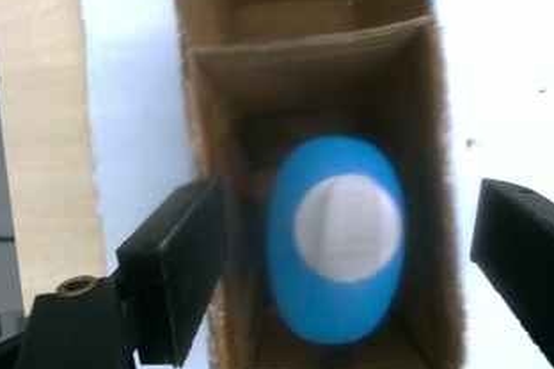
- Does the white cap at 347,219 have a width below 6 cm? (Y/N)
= Y.
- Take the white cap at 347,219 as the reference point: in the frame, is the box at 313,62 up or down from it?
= up
